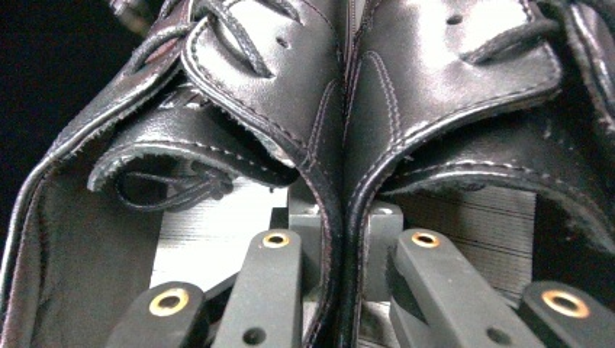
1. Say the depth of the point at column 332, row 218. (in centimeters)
About 8.1 centimeters.
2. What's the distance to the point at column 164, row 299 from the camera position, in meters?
About 0.058 meters.
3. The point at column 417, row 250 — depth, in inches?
About 2.7 inches.
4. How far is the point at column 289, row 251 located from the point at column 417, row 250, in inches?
About 1.1 inches.
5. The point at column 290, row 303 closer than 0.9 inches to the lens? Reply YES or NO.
NO.
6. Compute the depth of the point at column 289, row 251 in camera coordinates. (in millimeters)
About 69 millimeters.
